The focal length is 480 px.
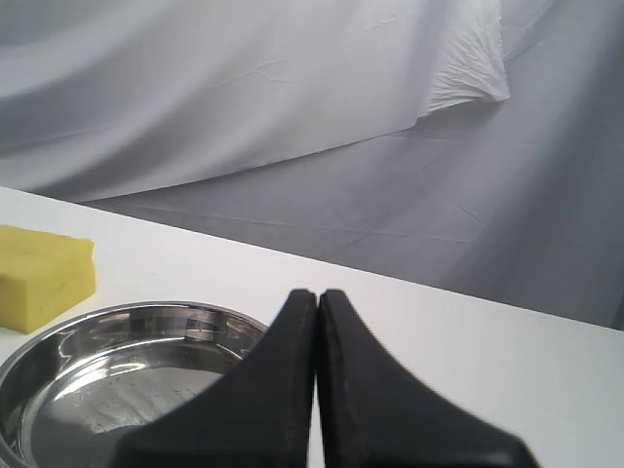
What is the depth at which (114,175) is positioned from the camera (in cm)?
132.3

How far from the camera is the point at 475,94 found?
1078mm

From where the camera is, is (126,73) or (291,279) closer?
(291,279)

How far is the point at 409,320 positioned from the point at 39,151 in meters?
1.174

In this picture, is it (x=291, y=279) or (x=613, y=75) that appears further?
(x=613, y=75)

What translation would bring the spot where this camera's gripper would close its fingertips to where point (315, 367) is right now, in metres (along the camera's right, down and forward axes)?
(-0.001, -0.001, -0.016)

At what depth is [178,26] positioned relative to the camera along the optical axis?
1171mm

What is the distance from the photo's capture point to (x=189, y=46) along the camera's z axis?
118.1 centimetres

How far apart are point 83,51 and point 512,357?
3.833 ft

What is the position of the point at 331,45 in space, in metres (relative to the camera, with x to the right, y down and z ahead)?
(0.046, -0.389, 1.115)

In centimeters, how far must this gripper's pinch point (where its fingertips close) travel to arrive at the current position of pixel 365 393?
5.1

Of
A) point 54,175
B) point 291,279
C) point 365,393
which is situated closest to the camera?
point 365,393

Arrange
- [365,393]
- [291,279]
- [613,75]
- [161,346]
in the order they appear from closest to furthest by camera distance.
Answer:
[365,393] < [161,346] < [291,279] < [613,75]

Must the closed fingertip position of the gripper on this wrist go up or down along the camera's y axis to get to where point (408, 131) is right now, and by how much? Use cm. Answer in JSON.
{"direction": "up", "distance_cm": 23.0}

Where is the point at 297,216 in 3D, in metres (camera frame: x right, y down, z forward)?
(-0.035, 0.008, 1.273)

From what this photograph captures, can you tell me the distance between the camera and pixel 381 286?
680 millimetres

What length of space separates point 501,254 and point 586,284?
196mm

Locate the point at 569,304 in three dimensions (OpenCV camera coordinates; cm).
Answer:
(61.8, 21.7, 115.8)

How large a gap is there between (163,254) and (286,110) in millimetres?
608

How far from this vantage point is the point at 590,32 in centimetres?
101.7

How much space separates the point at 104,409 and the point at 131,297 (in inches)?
7.19

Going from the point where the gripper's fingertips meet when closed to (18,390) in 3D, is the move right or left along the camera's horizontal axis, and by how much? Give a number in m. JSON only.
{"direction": "left", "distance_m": 0.231}

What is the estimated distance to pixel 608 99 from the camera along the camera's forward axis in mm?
1033

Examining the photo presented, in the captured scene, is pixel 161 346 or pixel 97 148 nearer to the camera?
pixel 161 346

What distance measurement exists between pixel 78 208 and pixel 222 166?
490 mm

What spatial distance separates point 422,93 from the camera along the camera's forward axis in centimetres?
110.1

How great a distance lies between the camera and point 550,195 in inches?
43.66
